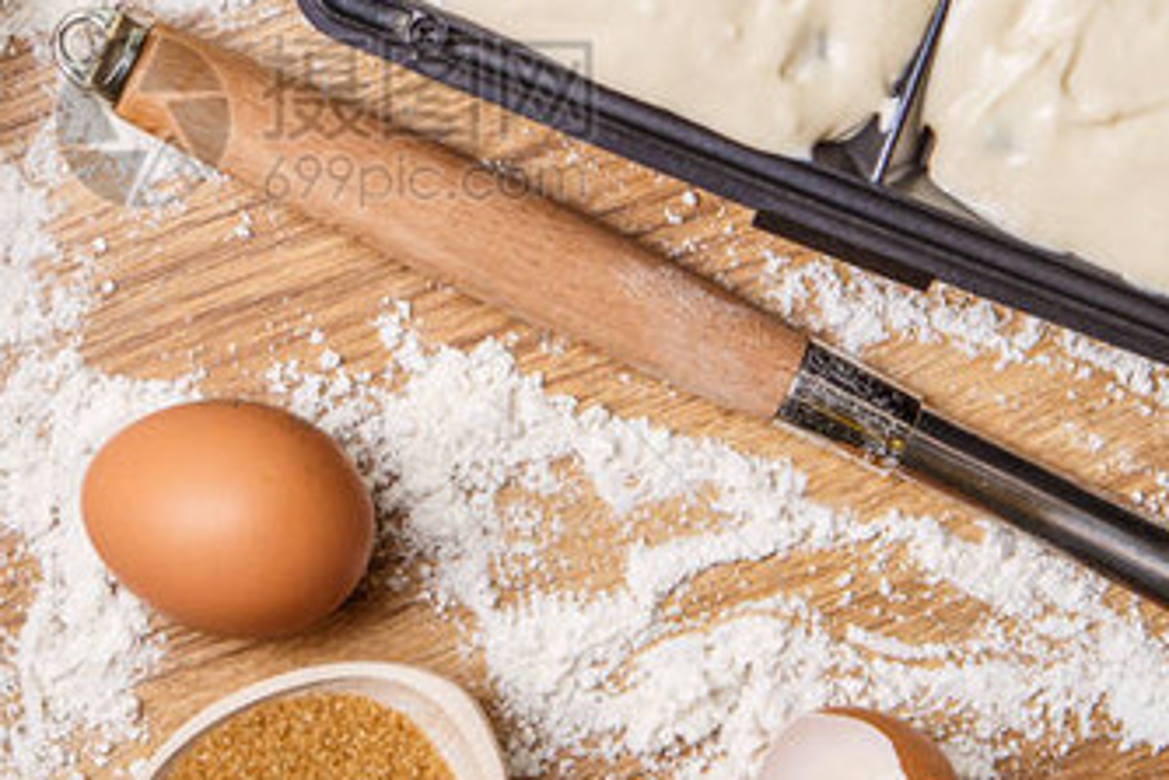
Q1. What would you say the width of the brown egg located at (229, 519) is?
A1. Approx. 0.045 metres.

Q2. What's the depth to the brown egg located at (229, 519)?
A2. Approx. 0.510 metres.

